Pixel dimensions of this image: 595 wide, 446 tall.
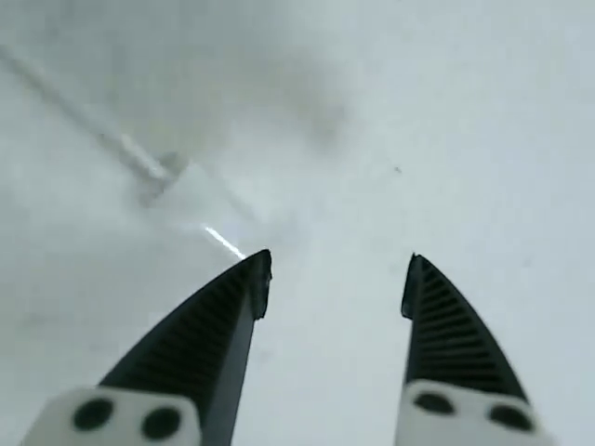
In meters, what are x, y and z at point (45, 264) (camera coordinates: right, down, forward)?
(-0.097, 0.015, 0.156)

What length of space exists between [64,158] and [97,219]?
0.024 metres

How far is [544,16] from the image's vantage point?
0.535 ft

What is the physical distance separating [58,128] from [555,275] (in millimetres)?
232

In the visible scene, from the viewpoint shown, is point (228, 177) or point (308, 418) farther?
point (308, 418)

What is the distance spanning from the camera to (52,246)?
15.4cm

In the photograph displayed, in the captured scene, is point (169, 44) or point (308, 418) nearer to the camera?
point (169, 44)

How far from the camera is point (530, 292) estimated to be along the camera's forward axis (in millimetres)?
219

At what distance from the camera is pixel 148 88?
0.141 m

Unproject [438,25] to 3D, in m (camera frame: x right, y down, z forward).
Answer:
(0.048, -0.073, 0.155)

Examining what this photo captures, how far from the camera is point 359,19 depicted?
14.7cm

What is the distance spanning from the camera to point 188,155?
15.3 cm

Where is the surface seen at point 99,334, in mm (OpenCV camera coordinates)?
(-86, 46, 174)

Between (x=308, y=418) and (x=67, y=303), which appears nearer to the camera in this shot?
(x=67, y=303)

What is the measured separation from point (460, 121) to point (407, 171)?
29 mm

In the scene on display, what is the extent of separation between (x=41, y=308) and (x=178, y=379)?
0.111 meters

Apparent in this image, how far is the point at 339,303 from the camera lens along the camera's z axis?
0.195 m

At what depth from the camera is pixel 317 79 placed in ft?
0.500

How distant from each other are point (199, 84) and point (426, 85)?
86 millimetres

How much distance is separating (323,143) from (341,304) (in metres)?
0.077

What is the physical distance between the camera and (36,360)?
173 millimetres
